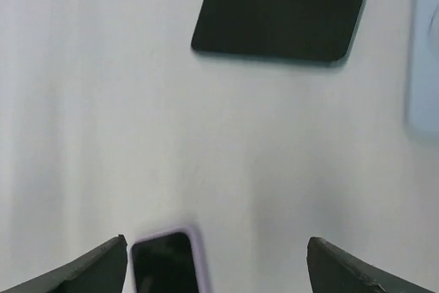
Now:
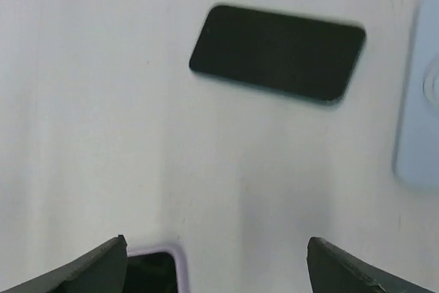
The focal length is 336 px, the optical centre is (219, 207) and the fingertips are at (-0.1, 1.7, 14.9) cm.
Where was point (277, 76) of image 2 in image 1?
[278, 44]
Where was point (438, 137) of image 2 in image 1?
out of view
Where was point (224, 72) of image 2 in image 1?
[226, 47]
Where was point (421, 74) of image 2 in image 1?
[427, 17]
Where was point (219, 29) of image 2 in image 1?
[218, 6]
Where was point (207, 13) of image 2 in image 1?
out of view
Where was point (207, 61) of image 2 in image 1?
[209, 39]
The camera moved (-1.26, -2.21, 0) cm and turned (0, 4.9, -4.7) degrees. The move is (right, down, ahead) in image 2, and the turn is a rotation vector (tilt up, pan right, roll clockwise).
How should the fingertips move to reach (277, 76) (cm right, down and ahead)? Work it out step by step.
In image 1: (278, 44)
Lens distortion: small
Corrected for the turn = (278, 44) rotated by (0, -4.9, 4.7) degrees = (262, 50)
Disparity in y = 50 - 76 = -26 px
Pixels from centre = 50 - 207 = -157 px
Depth = (focal length * move down - pixels from centre * move ahead) / disparity = (336 * (-2.21) - (-157) * 0) / (-26) = (-742.56 - 0) / (-26) = -742.56 / (-26) = 28.6 cm
Right of the camera = (x - centre x) * depth / focal length = (277 - 219) * 28.6 / 336 = 4.9 cm
Down from the camera = (y - centre y) * depth / focal length = (76 - 207) * 28.6 / 336 = -11.2 cm
From the fingertips = (right, down, depth) - fingertips = (4.9, -11.2, 28.6) - (-0.1, 1.7, 14.9) = (5.0, -12.9, 13.7) cm
Between the fingers? no
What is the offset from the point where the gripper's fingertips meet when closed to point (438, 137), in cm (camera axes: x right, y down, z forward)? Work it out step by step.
In image 1: out of view, so can't triangulate
Estimated depth: about 23.0 cm
Right of the camera: about 15.2 cm
Down from the camera: about -4.8 cm
From the fingertips = (right, down, depth) - fingertips = (15.2, -4.8, 23.0) - (-0.1, 1.7, 14.9) = (15.3, -6.5, 8.1) cm
Between the fingers? no
